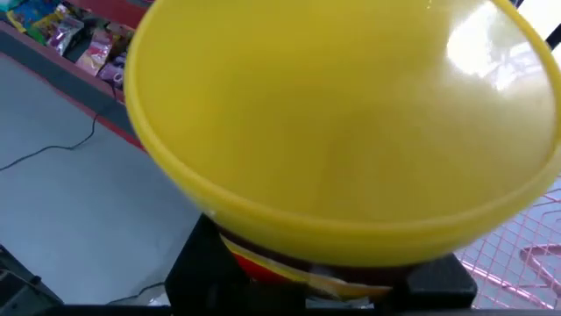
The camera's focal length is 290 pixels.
- The spot at pixel <46, 111> is less than 68 centimetres from camera, true?
- no
- What distance is the spot at pixel <17, 106> from the camera at in cm? Roughly is fine. Spell it out.
- one hundred sixty-two centimetres
- At what distance from the camera does the spot at pixel <117, 114> appear in cm? Roughly is fine. Spell it out.
- one hundred thirty-seven centimetres
- How far away from the viewer does the spot at pixel <69, 234> sit in cm? Roughly is fine. Spell it out.
- one hundred twenty-eight centimetres
- Between the spot at pixel <69, 234> and the spot at pixel <117, 114>, what's the distance in cm? Roughly is fine. Spell it out.
- fifty-eight centimetres
